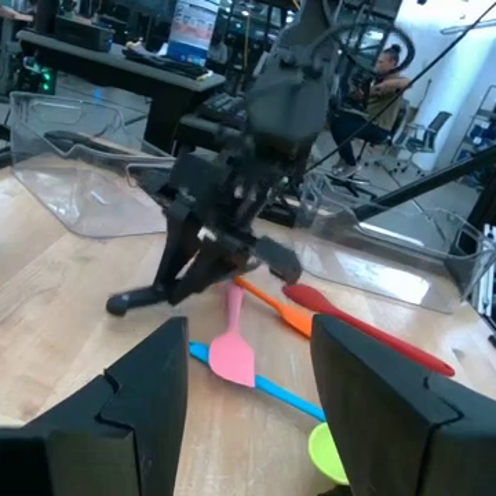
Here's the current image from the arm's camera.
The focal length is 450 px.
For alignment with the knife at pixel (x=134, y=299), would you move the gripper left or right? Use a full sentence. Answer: Aligning the TCP with the knife at pixel (x=134, y=299) requires a shift to the left.
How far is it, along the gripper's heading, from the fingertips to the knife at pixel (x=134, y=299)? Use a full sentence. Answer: To be level with the knife at pixel (x=134, y=299), the gripper must still advance 25.8 cm.
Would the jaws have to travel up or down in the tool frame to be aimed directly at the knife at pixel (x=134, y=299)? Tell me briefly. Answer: You'd move down.
